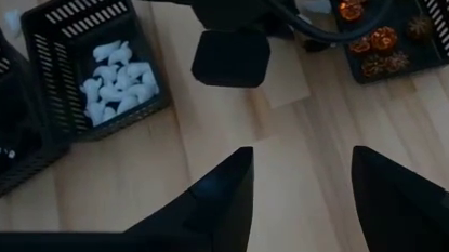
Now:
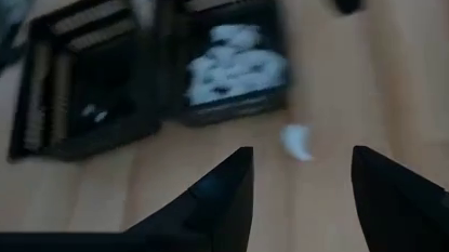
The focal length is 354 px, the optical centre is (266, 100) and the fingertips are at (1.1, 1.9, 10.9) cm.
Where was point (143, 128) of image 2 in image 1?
[56, 153]
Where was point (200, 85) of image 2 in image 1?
[95, 105]
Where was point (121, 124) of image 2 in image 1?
[35, 156]
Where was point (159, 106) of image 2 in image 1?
[63, 131]
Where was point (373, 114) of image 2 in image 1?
[237, 94]
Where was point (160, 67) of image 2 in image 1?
[50, 96]
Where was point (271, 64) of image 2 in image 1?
[148, 73]
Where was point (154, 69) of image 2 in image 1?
[45, 99]
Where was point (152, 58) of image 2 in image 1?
[39, 89]
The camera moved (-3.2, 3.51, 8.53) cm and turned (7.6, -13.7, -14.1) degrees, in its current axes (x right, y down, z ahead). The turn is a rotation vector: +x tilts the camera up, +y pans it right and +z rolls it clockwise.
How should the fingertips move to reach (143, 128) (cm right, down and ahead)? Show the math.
Match in image 1: (56, 153)
Lens distortion: small
Corrected for the turn = (56, 153) rotated by (-7.6, 13.7, 14.1) degrees = (143, 155)
Disparity in y = 155 - 128 = 27 px
Pixels from centre = 155 - 100 = 55 px
Depth = (focal length × move down - pixels from centre × move ahead) / disparity = (354 × 3.51 - 55 × 8.53) / 27 = (1242.54 - 469.15) / 27 = 773.39 / 27 = 28.6 cm
Right of the camera = (x - centre x) × depth / focal length = (143 - 266) × 28.6 / 354 = -9.9 cm
Down from the camera = (y - centre y) × depth / focal length = (128 - 100) × 28.6 / 354 = 2.3 cm
Offset = (right, down, depth) - fingertips = (-9.9, 2.3, 28.6) - (1.1, 1.9, 10.9) = (-11.0, 0.4, 17.7) cm
Between the fingers? no
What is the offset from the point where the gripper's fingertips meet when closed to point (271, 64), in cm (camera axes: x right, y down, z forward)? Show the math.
Match in image 1: (148, 73)
Lens distortion: small
Corrected for the turn = (148, 73) rotated by (-7.6, 13.7, 14.1) degrees = (240, 104)
Disparity in y = 104 - 64 = 40 px
Pixels from centre = 104 - 100 = 4 px
Depth = (focal length × move down - pixels from centre × move ahead) / disparity = (354 × 3.51 - 4 × 8.53) / 40 = (1242.54 - 34.12) / 40 = 1208.42 / 40 = 30.2 cm
Right of the camera = (x - centre x) × depth / focal length = (271 - 266) × 30.2 / 354 = 0.4 cm
Down from the camera = (y - centre y) × depth / focal length = (64 - 100) × 30.2 / 354 = -3.1 cm
Offset = (right, down, depth) - fingertips = (0.4, -3.1, 30.2) - (1.1, 1.9, 10.9) = (-0.7, -5.0, 19.3) cm
Between the fingers? no
